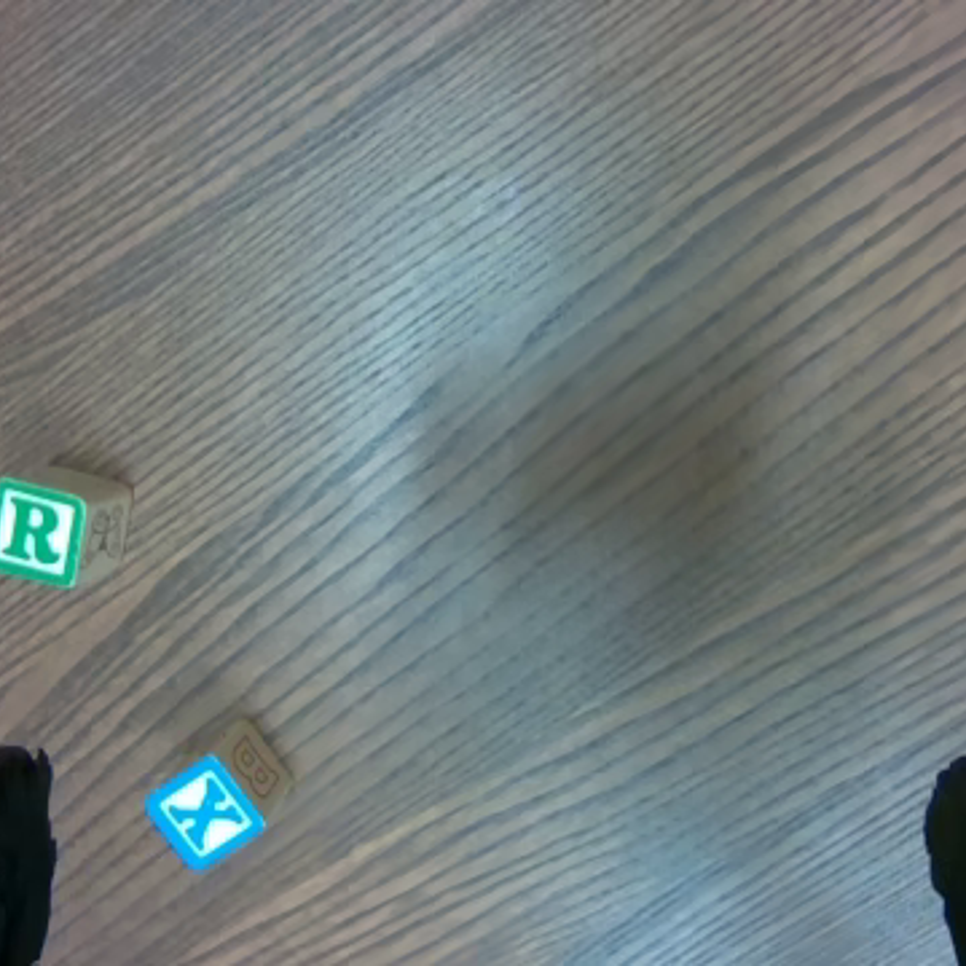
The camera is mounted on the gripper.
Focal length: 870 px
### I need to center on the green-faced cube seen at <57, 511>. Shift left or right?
left

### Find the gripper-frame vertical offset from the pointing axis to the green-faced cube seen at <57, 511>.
down 49 mm

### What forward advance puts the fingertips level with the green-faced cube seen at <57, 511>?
166 mm

